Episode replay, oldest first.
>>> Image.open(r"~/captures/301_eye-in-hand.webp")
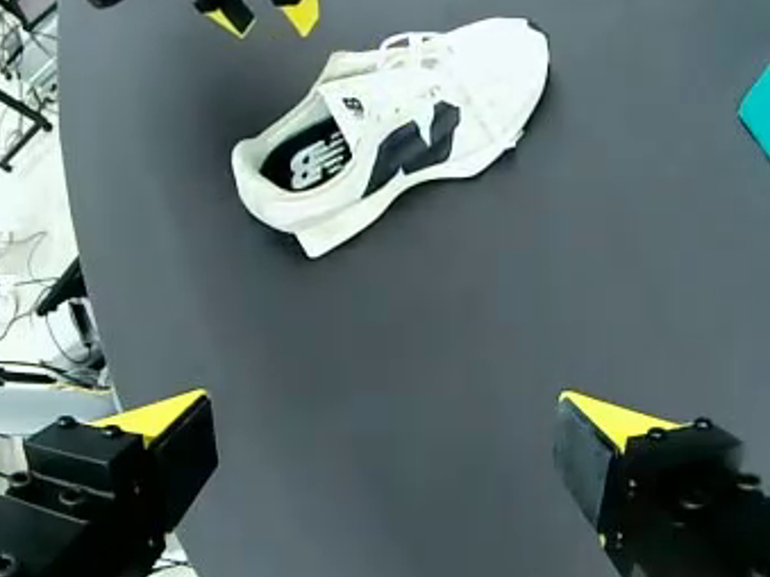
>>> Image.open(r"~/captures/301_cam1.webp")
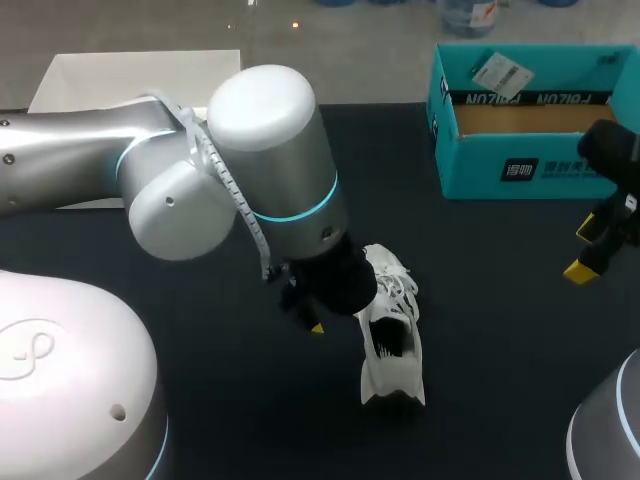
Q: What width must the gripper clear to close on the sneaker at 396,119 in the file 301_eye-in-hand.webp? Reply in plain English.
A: The real-world width of the sneaker at 396,119 in the file 301_eye-in-hand.webp is close to 12 cm.
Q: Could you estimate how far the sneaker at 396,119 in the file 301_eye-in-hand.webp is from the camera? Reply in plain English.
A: Along the camera's viewing axis, the sneaker at 396,119 in the file 301_eye-in-hand.webp is 34 cm out.
